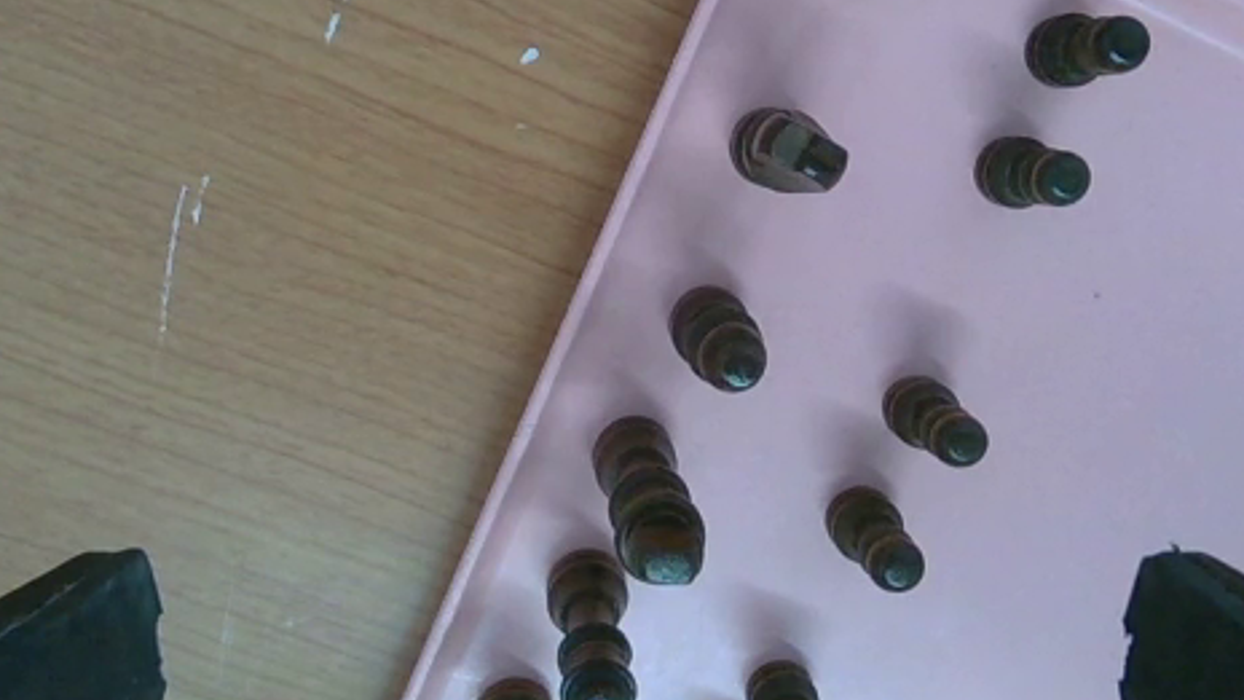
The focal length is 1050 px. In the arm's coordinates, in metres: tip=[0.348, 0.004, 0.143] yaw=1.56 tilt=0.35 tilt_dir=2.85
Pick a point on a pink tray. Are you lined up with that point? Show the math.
Pink tray: at (1231, 358)
Where the gripper would land: (581, 348)
Gap right in the picture ~ 0.148 m
Gap up in the picture ~ -0.005 m
Picture right, in the arm's axes = (cos(yaw), sin(yaw)) = (cos(1.56), sin(1.56)) = (0.011, 1.000)
Picture up, in the arm's axes = (-sin(yaw), cos(yaw)) = (-1.000, 0.011)
Move = gap right * picture right + gap up * picture up = 0.148 * (0.011, 1.000) + (-0.005) * (-1.000, 0.011) = (0.007, 0.148) m
Goal = tip + move = (0.348, 0.004) + (0.007, 0.148) = (0.355, 0.152) m
Length of the move = sqrt(0.007**2 + 0.148**2) = 0.148 m
Lined up (within 0.02 m)? 0.148 >= 0.02, so no
